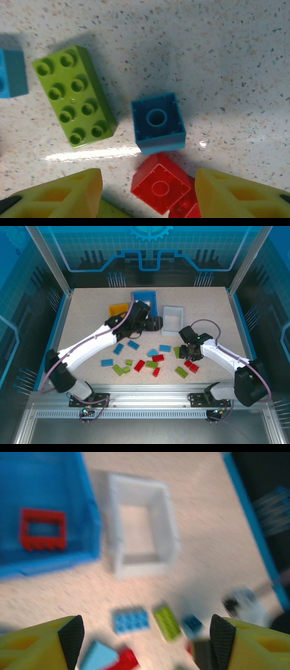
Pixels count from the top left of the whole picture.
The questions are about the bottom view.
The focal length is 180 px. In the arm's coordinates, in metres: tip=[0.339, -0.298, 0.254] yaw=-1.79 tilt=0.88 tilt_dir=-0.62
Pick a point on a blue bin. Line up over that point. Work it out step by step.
Blue bin: at (86, 506)
Going straight down, the gripper lands at: (86, 620)
Gap right in the image ≈ -0.030 m
Gap up in the image ≈ 0.155 m
Image right, in the arm's axes = (cos(yaw), sin(yaw)) = (cos(-1.79), sin(-1.79)) = (-0.217, -0.976)
Image up, in the arm's axes = (-sin(yaw), cos(yaw)) = (0.976, -0.217)
Move = gap right × image right + gap up × image up = -0.030 × (-0.217, -0.976) + 0.155 × (0.976, -0.217) = (0.158, -0.004) m
Target = tip + move = (0.339, -0.298) + (0.158, -0.004) = (0.497, -0.302) m
Length of the move = √(0.158² + (-0.004)²) = 0.158 m
Already lined up (within 0.02 m)? 0.158 ≥ 0.02, so no
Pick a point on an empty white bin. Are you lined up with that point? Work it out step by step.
Empty white bin: at (140, 524)
Going straight down, the gripper lands at: (86, 620)
Gap right in the image ≈ 0.093 m
Gap up in the image ≈ 0.203 m
Image right, in the arm's axes = (cos(yaw), sin(yaw)) = (cos(-1.79), sin(-1.79)) = (-0.217, -0.976)
Image up, in the arm's axes = (-sin(yaw), cos(yaw)) = (0.976, -0.217)
Move = gap right × image right + gap up × image up = 0.093 × (-0.217, -0.976) + 0.203 × (0.976, -0.217) = (0.178, -0.135) m
Target = tip + move = (0.339, -0.298) + (0.178, -0.135) = (0.517, -0.433) m
Length of the move = √(0.178² + (-0.135)²) = 0.223 m
Lined up (within 0.02 m)? 0.223 ≥ 0.02, so no
